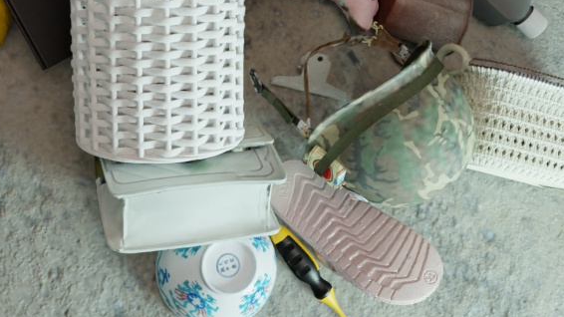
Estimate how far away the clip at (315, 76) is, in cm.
115.6
